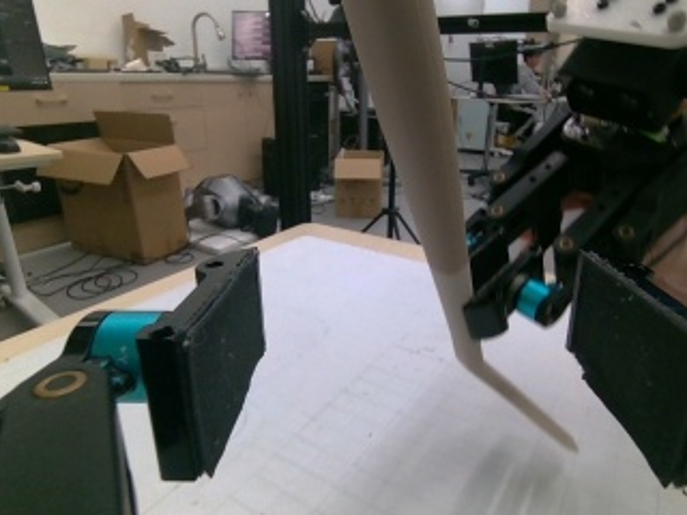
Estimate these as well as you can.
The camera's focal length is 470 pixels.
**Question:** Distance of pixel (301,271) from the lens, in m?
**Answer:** 0.586

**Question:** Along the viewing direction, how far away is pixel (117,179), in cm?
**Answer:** 208.9

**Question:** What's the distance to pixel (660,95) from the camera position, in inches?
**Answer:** 6.5

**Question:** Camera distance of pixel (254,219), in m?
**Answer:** 2.495

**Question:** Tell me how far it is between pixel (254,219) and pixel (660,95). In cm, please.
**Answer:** 240.6

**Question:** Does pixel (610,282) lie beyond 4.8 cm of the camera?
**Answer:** Yep

